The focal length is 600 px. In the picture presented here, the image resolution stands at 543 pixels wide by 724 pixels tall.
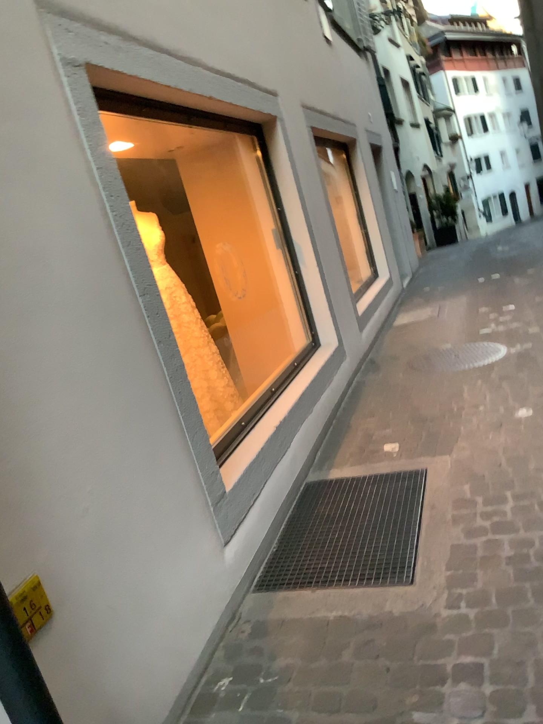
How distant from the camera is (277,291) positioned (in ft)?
14.9

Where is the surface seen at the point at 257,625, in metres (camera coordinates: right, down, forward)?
(-0.05, 0.98, 2.17)

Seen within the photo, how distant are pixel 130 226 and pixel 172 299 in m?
2.09

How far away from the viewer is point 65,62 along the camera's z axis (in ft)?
6.61

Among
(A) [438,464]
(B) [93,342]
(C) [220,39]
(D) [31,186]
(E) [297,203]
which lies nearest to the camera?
(D) [31,186]

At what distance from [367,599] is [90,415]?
117 cm

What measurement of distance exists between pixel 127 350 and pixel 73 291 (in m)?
0.30

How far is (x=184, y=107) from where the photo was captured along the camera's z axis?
10.5ft

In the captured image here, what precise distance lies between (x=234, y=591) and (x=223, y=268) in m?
2.72

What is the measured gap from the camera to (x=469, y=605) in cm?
195

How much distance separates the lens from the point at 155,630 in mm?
1801

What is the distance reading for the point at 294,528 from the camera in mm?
2766

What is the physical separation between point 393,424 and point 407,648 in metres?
1.80

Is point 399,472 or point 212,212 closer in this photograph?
point 399,472

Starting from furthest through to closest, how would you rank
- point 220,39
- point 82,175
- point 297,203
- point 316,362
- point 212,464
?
point 297,203 → point 316,362 → point 220,39 → point 212,464 → point 82,175

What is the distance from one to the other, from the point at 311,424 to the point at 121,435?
71.5 inches

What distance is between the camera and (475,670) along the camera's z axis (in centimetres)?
169

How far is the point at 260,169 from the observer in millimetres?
4395

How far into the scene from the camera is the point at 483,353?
14.1 feet

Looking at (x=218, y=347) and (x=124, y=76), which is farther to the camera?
(x=218, y=347)

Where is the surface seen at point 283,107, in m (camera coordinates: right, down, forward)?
(0.10, -1.84, 4.52)

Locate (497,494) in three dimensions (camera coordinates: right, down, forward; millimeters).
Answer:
(942, 582, 2498)

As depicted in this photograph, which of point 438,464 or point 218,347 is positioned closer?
point 438,464
